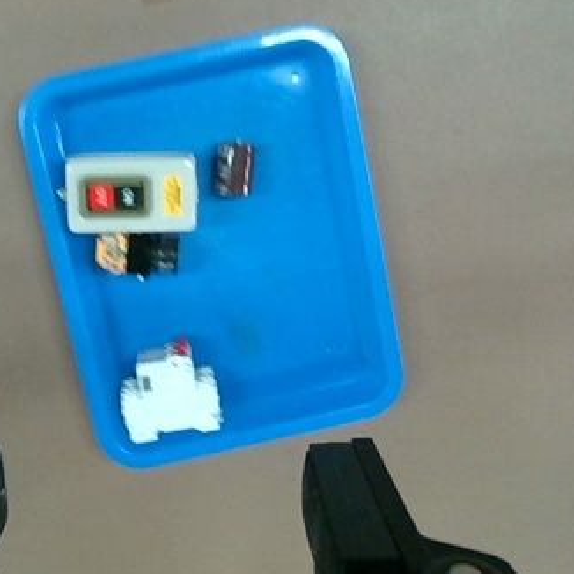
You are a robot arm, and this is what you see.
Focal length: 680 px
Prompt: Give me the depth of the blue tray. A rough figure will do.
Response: 58 centimetres

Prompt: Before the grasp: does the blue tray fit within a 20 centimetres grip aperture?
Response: no

